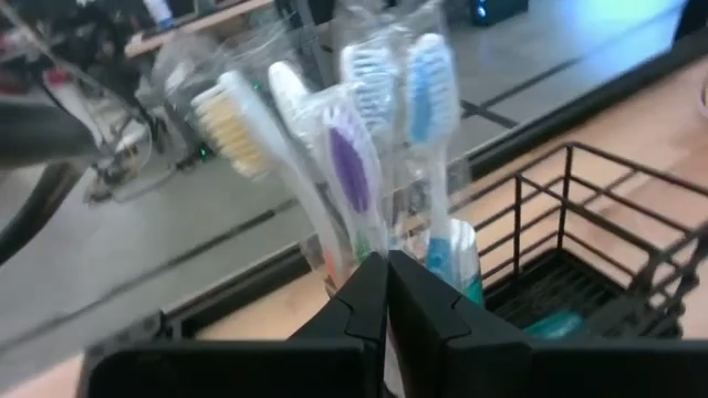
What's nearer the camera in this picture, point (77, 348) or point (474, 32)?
point (77, 348)
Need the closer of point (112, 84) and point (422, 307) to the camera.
point (422, 307)
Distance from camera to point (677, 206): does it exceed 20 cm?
yes
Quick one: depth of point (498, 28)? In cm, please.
327 cm
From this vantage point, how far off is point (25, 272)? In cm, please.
219 cm
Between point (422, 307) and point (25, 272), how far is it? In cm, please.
298 cm
